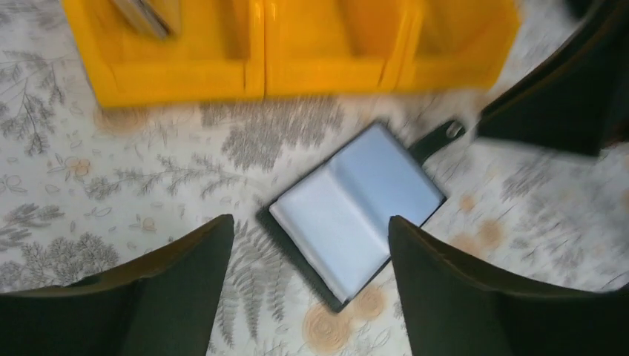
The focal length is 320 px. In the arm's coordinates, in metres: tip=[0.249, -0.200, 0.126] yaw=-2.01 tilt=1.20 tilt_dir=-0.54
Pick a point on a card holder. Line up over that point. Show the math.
Card holder: pixel (451, 130)
Going straight down, the gripper lands at: (277, 248)
Error right in the picture ≈ 0.177 m
Error up in the picture ≈ 0.126 m
Picture right, in the arm's axes = (cos(yaw), sin(yaw)) = (cos(-2.01), sin(-2.01)) = (-0.425, -0.905)
Picture up, in the arm's axes = (-sin(yaw), cos(yaw)) = (0.905, -0.425)
Move = error right × picture right + error up × picture up = 0.177 × (-0.425, -0.905) + 0.126 × (0.905, -0.425) = (0.039, -0.214) m
New position = tip + move = (0.249, -0.200) + (0.039, -0.214) = (0.288, -0.414) m
Distance to move = √(0.039² + (-0.214)²) = 0.218 m
Lined up before moving (within 0.02 m)? 0.218 ≥ 0.02, so no
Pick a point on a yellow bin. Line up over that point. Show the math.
Yellow bin: pixel (202, 66)
Going straight down, the gripper lands at: (277, 248)
Error right in the picture ≈ -0.068 m
Error up in the picture ≈ 0.128 m
Picture right, in the arm's axes = (cos(yaw), sin(yaw)) = (cos(-2.01), sin(-2.01)) = (-0.425, -0.905)
Picture up, in the arm's axes = (-sin(yaw), cos(yaw)) = (0.905, -0.425)
Move = error right × picture right + error up × picture up = -0.068 × (-0.425, -0.905) + 0.128 × (0.905, -0.425) = (0.145, 0.007) m
New position = tip + move = (0.249, -0.200) + (0.145, 0.007) = (0.394, -0.193) m
Distance to move = √(0.145² + 0.007²) = 0.145 m
Lined up before moving (within 0.02 m)? 0.145 ≥ 0.02, so no
